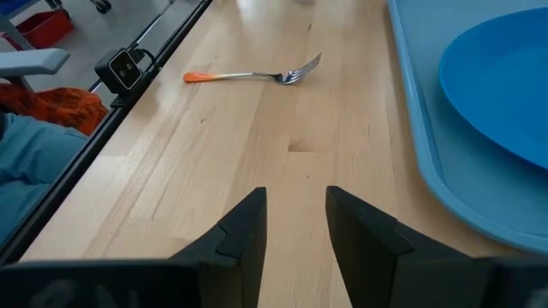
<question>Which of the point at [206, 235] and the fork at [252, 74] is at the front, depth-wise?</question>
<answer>Looks like the point at [206, 235].</answer>
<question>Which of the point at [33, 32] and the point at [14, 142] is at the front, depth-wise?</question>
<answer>Looks like the point at [14, 142].</answer>
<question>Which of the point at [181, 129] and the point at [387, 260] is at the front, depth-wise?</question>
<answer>Looks like the point at [387, 260].</answer>
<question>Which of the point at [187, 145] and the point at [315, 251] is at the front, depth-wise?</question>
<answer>Looks like the point at [315, 251].</answer>
